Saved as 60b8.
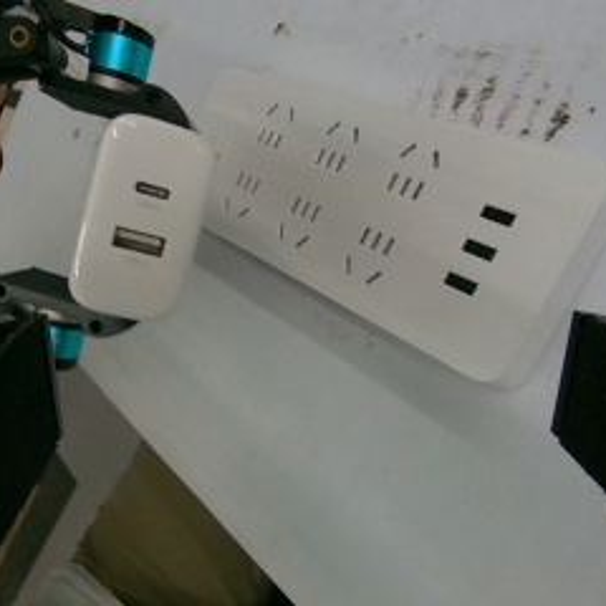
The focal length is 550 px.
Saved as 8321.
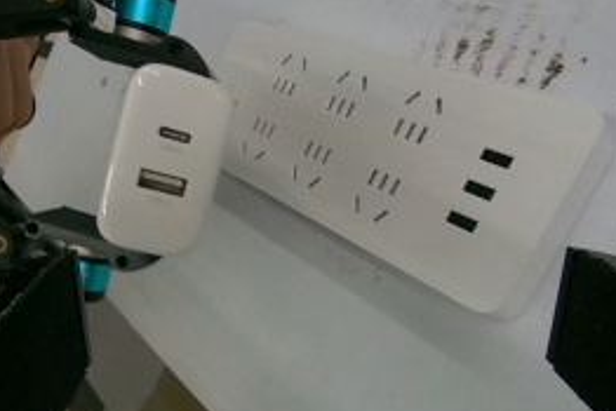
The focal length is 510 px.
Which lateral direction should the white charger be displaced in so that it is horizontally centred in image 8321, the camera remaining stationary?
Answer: right
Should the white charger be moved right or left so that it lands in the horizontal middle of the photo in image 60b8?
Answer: right
